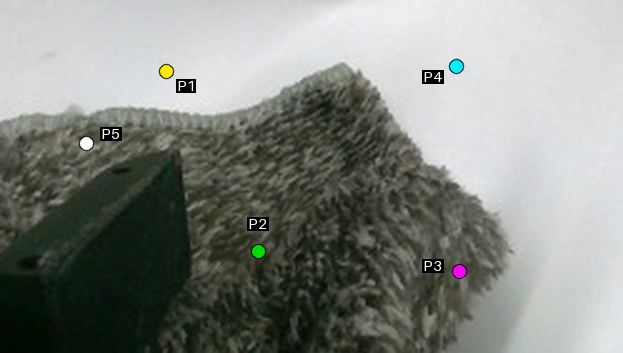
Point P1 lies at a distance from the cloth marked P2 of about 87 millimeters.
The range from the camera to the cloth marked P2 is 122 millimeters.
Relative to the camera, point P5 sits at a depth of 124 millimeters.
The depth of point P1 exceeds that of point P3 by 67 millimeters.
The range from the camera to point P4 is 185 millimeters.
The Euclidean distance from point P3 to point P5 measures 86 millimeters.
